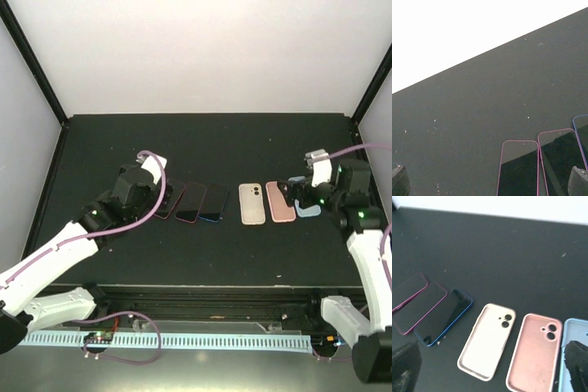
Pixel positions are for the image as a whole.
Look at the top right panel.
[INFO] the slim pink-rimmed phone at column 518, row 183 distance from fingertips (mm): 259
